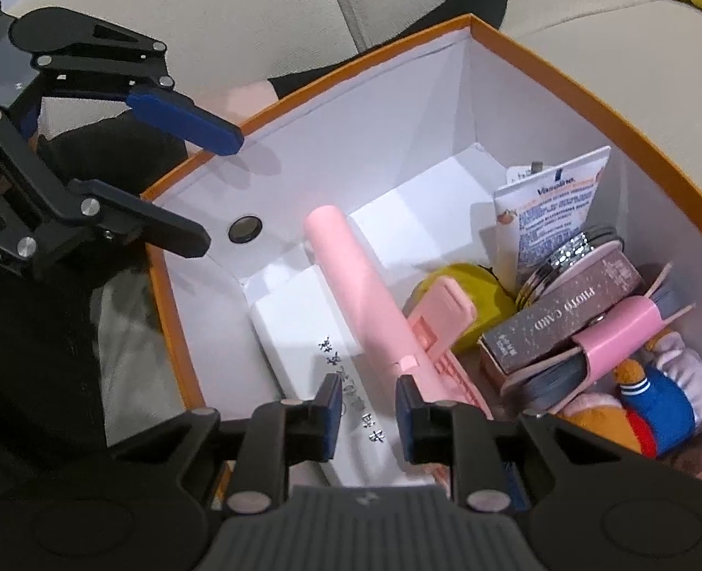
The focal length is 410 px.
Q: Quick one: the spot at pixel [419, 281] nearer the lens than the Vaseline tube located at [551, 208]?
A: No.
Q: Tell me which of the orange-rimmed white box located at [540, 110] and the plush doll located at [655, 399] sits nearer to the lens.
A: The plush doll.
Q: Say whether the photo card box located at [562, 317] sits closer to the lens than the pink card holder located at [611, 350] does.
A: No.
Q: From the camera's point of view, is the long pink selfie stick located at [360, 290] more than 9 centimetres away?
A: Yes.
